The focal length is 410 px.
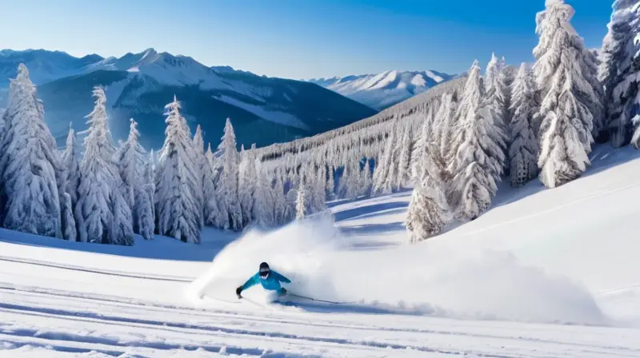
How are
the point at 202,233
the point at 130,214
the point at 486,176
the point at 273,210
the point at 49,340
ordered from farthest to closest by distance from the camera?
the point at 273,210 → the point at 202,233 → the point at 130,214 → the point at 486,176 → the point at 49,340

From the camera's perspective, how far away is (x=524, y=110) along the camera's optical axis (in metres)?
25.6

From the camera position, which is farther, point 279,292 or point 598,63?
point 598,63

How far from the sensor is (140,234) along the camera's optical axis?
111 ft

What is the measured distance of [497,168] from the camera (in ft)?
84.8

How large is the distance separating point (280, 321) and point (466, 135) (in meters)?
21.6

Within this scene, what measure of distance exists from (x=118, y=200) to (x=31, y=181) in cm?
592

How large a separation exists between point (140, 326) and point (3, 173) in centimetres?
2571

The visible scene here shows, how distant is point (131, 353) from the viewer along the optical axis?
606cm

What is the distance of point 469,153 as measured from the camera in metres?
25.8

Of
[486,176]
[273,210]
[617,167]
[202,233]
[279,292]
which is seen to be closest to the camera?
[279,292]

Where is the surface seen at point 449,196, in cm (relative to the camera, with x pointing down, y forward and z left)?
(113, 2720, -852)

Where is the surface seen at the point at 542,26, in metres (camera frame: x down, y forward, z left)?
(-8.96, 24.25, -13.10)

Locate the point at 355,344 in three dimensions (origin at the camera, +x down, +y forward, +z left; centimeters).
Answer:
(268, 666, -57)

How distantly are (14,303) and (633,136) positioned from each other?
2577 centimetres

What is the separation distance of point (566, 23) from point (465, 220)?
41.9 ft

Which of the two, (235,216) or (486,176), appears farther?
(235,216)

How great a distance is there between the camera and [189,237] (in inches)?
1449

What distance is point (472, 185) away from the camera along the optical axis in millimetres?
25594

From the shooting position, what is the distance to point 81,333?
6.72 metres

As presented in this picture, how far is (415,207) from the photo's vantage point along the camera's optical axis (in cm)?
2727

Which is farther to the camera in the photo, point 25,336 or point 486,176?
point 486,176

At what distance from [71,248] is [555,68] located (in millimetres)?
27156
